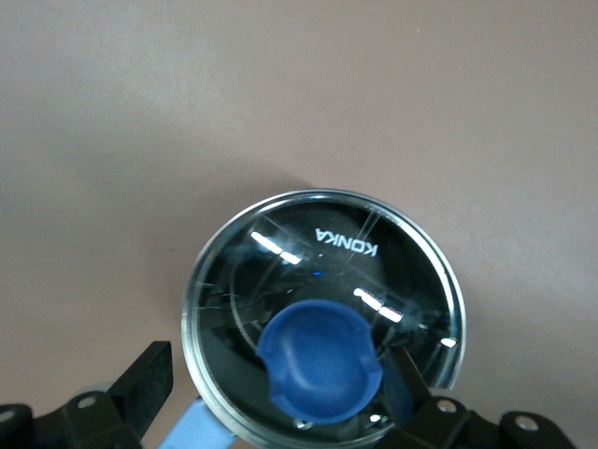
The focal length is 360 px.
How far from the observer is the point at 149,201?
30.5 cm

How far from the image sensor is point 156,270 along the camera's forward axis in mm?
309

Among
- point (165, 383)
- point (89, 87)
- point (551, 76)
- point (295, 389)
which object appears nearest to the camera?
point (165, 383)

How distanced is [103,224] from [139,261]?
45 millimetres

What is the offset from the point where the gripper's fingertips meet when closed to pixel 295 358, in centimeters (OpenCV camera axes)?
(0.7, 0.1, 1.2)

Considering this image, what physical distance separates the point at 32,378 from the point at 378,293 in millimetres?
321

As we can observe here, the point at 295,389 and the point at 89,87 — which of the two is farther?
the point at 89,87

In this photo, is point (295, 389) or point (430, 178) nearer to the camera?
point (295, 389)

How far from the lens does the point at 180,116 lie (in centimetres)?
29.9

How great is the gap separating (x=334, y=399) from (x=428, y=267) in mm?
89

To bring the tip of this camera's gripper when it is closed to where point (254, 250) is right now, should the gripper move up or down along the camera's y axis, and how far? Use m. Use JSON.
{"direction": "up", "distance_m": 0.049}

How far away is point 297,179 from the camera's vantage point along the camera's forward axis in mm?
297

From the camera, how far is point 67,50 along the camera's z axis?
30.1 cm

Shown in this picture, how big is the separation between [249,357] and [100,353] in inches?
6.28

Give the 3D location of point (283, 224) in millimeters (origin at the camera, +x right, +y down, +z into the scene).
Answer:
(-11, -3, 219)

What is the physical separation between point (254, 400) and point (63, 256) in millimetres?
212

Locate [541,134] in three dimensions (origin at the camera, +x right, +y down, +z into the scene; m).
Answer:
(0.190, -0.075, 0.284)

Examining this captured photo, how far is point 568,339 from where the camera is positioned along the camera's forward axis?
0.294 meters

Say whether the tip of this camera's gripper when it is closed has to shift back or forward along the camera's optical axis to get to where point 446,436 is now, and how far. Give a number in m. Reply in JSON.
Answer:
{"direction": "back", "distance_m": 0.073}

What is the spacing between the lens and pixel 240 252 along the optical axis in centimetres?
22.5

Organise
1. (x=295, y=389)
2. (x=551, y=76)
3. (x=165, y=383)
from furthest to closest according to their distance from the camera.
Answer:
1. (x=551, y=76)
2. (x=295, y=389)
3. (x=165, y=383)

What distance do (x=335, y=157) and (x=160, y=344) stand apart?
201 millimetres

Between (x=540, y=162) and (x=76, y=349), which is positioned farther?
(x=76, y=349)

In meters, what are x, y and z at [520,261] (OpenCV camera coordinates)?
(0.178, 0.027, 0.292)

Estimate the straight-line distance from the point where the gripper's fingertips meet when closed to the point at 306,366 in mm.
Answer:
18

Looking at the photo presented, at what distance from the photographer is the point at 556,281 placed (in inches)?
11.47

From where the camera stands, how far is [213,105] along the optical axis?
29.7 centimetres
